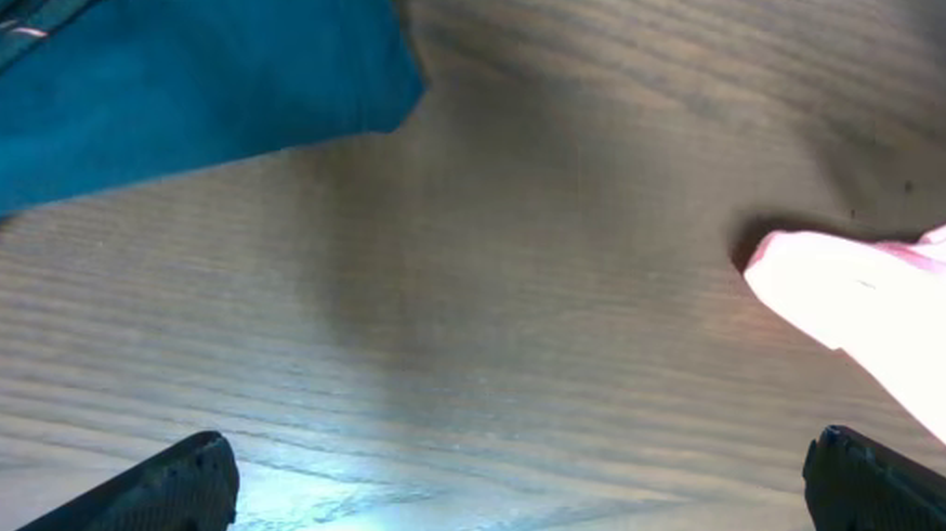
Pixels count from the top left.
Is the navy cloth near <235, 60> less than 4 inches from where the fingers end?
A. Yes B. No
B.
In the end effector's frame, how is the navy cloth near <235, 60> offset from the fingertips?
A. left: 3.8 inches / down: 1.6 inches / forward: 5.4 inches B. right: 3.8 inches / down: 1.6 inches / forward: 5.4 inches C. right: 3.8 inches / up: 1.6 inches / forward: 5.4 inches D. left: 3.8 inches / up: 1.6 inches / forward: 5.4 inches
D.
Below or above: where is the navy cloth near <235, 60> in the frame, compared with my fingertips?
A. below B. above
B.
